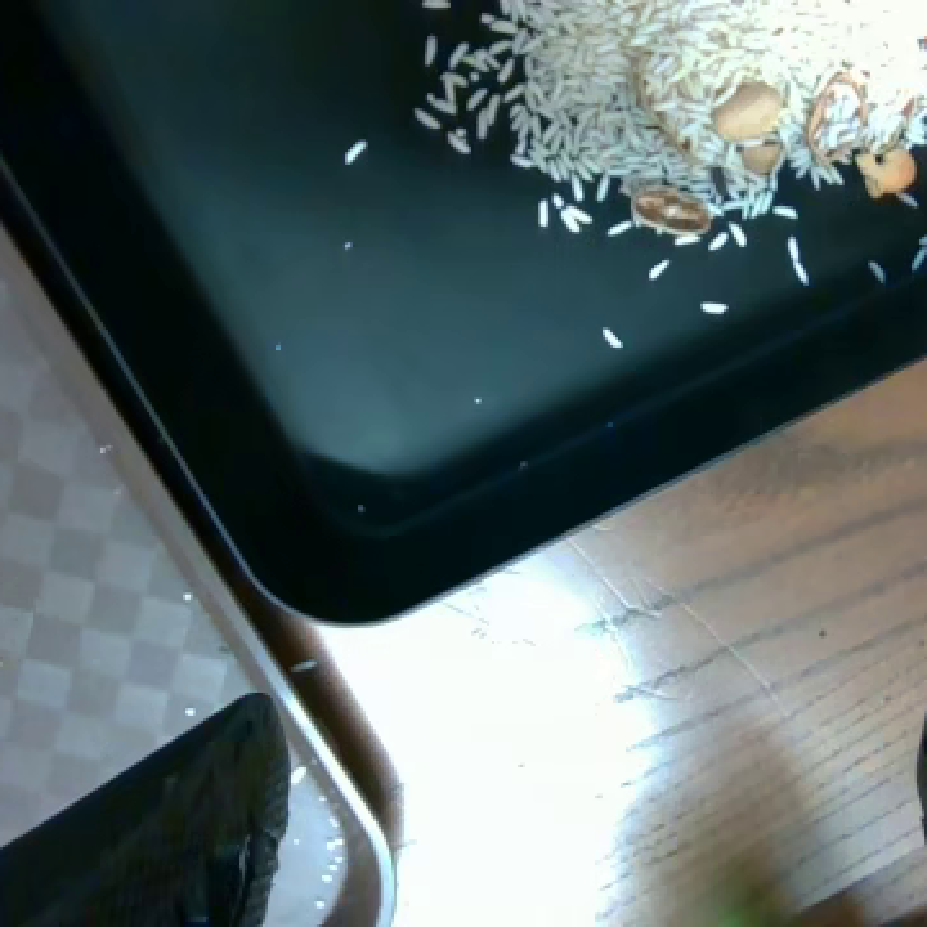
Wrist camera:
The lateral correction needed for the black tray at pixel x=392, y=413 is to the left.
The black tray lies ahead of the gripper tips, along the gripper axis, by 13.0cm.
